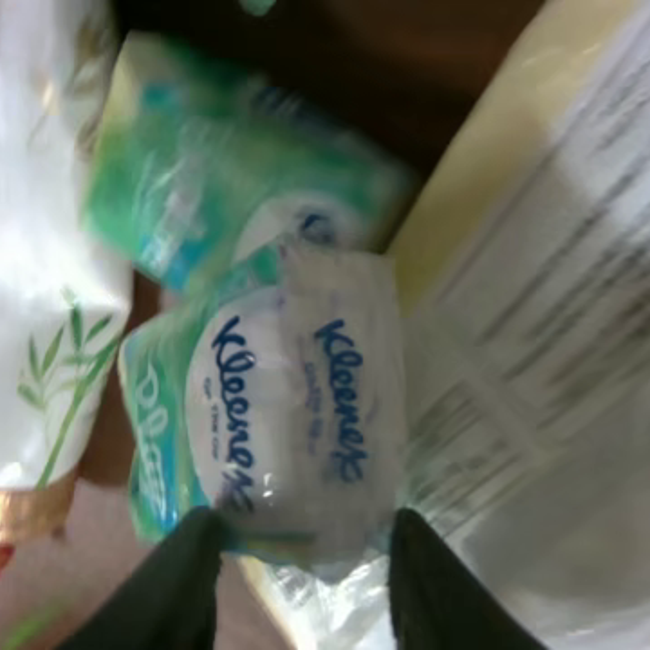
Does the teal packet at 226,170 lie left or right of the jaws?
Confirmed: left.
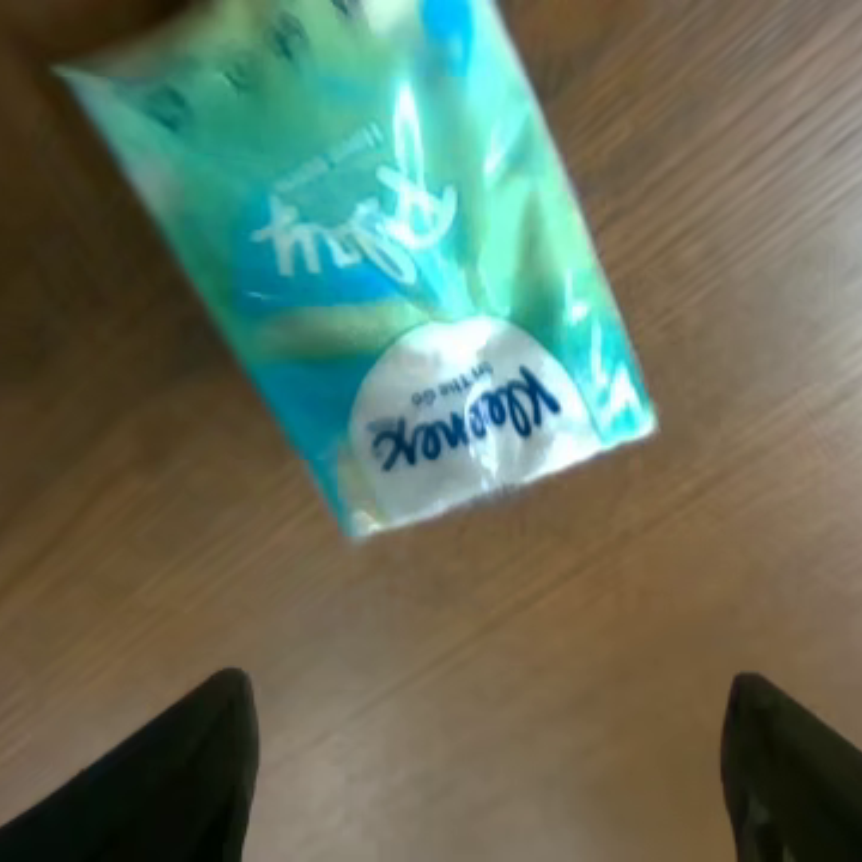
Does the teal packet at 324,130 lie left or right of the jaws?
Confirmed: left.
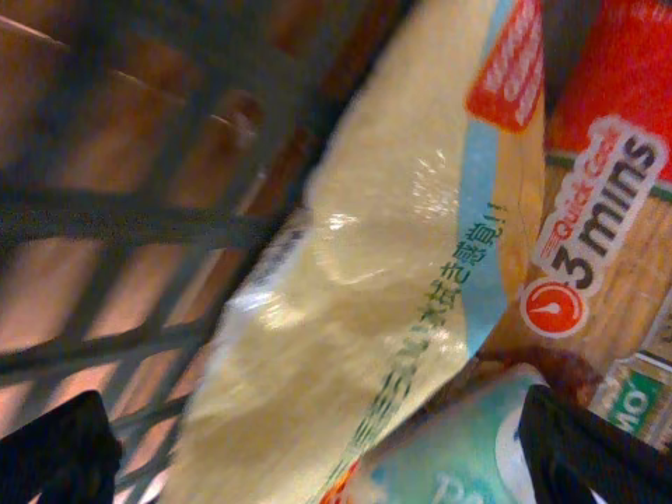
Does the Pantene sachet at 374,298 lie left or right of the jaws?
Confirmed: right.
